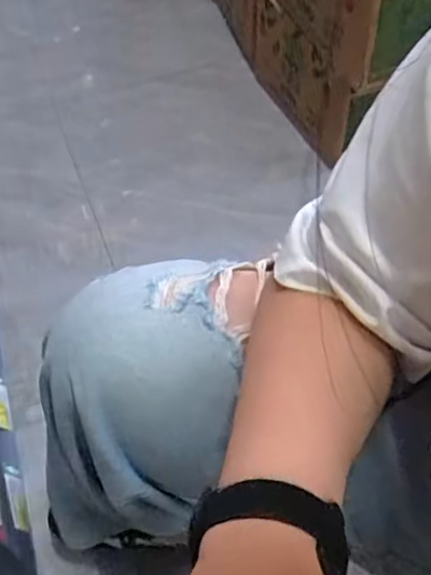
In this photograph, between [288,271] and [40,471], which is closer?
[288,271]

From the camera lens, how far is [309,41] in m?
1.28

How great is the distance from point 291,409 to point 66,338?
0.587 feet

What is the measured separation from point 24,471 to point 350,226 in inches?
29.97

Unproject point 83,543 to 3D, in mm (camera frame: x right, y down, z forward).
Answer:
(-155, 300, 734)

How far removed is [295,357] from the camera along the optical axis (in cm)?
36.7

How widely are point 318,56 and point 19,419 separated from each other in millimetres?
897

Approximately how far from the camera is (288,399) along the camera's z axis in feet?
1.16

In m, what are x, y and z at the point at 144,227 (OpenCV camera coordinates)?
(-0.150, -0.128, 1.342)

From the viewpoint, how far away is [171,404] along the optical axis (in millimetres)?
430

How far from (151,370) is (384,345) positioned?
155 millimetres

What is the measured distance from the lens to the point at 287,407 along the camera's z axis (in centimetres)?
35.1

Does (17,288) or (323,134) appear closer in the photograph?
(17,288)

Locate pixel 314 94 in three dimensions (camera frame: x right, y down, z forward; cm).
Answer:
(21.2, -41.4, 135.8)

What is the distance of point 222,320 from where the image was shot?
0.44m

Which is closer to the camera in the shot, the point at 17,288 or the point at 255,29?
the point at 17,288

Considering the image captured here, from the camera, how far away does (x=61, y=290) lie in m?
1.27

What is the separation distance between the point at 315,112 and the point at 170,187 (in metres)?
0.40

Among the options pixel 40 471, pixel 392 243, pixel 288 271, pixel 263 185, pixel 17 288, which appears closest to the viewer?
pixel 392 243

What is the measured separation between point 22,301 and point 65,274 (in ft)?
0.34

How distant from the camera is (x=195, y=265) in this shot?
19.33 inches

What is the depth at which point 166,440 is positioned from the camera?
1.448 feet

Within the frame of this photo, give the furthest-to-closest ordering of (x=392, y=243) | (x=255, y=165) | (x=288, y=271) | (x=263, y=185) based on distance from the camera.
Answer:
(x=255, y=165) > (x=263, y=185) > (x=288, y=271) > (x=392, y=243)
